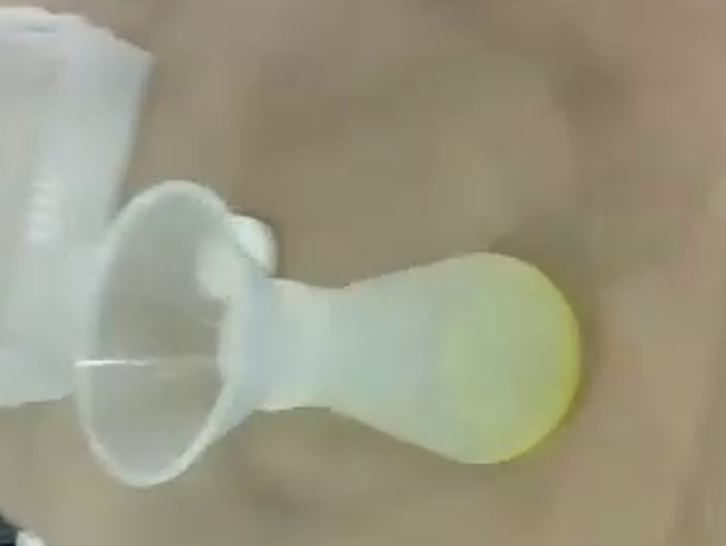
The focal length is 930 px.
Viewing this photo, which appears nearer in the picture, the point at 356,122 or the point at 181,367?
the point at 181,367

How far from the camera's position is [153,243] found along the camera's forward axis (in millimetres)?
326

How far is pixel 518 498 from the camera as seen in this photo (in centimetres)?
45.2

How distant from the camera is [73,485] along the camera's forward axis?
68.3 cm

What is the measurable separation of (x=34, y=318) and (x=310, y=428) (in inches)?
9.77

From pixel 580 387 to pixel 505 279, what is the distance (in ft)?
0.215

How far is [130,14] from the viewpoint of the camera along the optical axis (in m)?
0.709

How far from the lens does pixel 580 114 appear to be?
457 millimetres

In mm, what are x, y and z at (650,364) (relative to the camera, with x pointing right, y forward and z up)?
(134, 419, -41)

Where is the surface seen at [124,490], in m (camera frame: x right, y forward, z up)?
(-0.172, 0.641, -0.154)

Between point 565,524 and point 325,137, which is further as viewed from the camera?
point 325,137

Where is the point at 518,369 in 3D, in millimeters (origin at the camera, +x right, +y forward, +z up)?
(68, 404, -42)

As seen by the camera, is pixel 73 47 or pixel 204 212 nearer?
pixel 204 212

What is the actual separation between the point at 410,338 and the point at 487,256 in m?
0.111

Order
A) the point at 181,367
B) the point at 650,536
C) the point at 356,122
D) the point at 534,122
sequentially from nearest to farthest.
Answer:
1. the point at 181,367
2. the point at 650,536
3. the point at 534,122
4. the point at 356,122

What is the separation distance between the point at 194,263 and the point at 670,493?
23.8cm

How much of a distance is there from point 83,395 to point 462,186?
246mm

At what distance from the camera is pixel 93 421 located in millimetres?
319

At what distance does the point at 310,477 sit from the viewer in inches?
21.11

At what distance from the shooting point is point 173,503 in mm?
608

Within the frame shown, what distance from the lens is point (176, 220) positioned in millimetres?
318

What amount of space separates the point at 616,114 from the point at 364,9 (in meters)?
0.186

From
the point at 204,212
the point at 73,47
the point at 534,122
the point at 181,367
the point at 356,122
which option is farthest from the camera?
the point at 73,47
